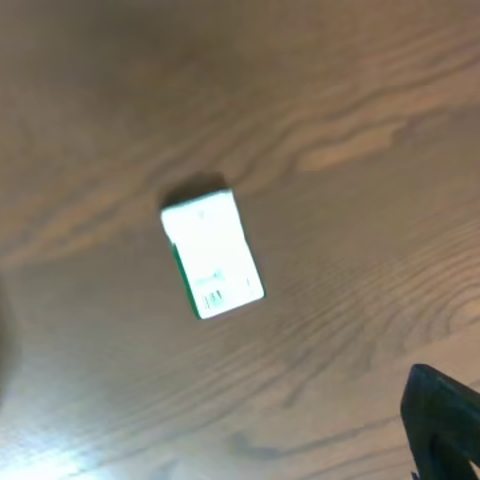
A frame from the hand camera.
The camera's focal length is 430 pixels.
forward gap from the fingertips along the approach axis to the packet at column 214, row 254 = 21.7 cm
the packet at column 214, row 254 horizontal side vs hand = right
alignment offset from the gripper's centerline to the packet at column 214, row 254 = 1.7 cm to the right; 7.3 cm down
